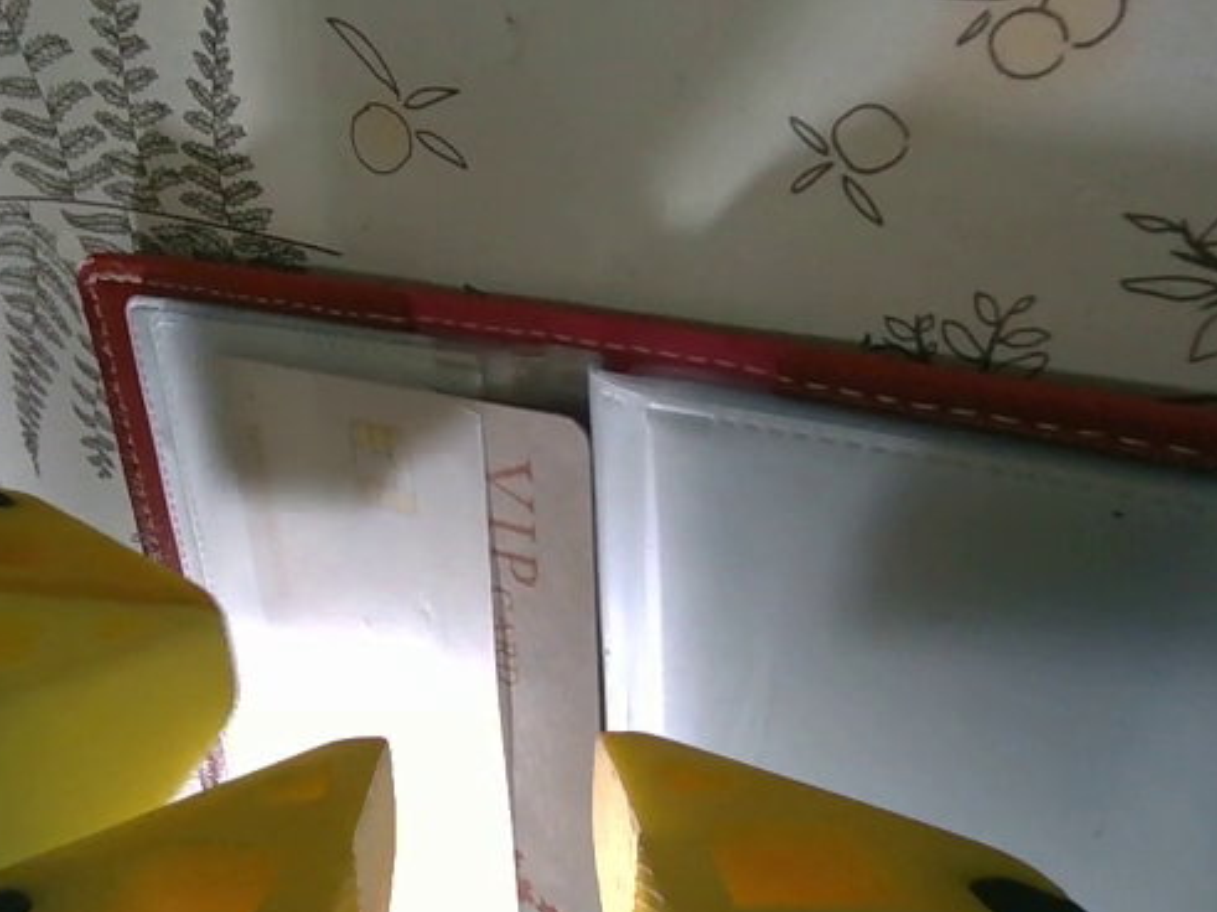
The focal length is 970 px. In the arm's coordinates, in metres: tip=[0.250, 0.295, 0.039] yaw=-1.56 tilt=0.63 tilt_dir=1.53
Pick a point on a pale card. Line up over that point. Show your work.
Pale card: at (350, 563)
Where the gripper would land: (613, 656)
Gap right in the picture ≈ -0.040 m
Gap up in the picture ≈ -0.001 m
Picture right, in the arm's axes = (cos(yaw), sin(yaw)) = (cos(-1.56), sin(-1.56)) = (0.011, -1.000)
Picture up, in the arm's axes = (-sin(yaw), cos(yaw)) = (1.000, 0.011)
Move = gap right × picture right + gap up × picture up = -0.040 × (0.011, -1.000) + (-0.001) × (1.000, 0.011) = (-0.001, 0.040) m
New position = tip + move = (0.250, 0.295) + (-0.001, 0.040) = (0.249, 0.335) m
Distance to move = √((-0.001)² + 0.040²) = 0.040 m
Lined up before moving (within 0.02 m)? 0.040 ≥ 0.02, so no
